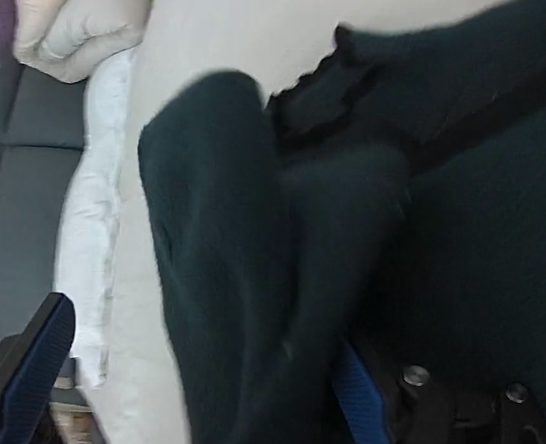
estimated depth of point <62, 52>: 117.9 cm
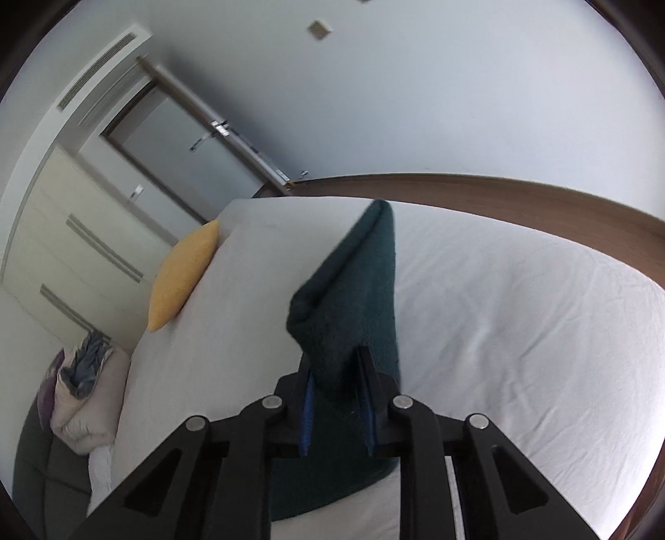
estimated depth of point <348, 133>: 154.6 cm
